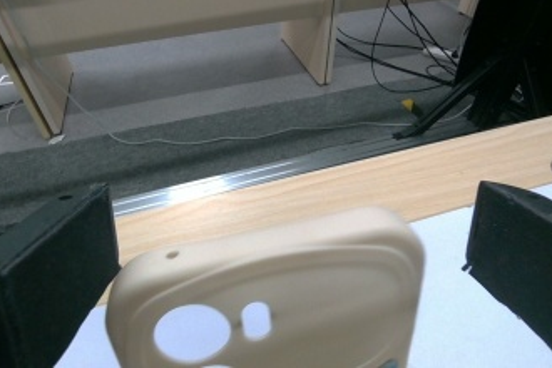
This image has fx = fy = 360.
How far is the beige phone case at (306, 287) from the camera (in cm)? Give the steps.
Real size: about 7.7 cm
Edge pixels: (111, 287), (420, 287)
Size in pixels = 420 - 111 = 309 px
Depth = focal length * real size / size in pixels = 360 * 7.7 / 309 = 9.0 cm
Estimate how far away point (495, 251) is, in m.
0.08
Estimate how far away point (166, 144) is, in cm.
145.8
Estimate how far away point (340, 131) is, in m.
1.48
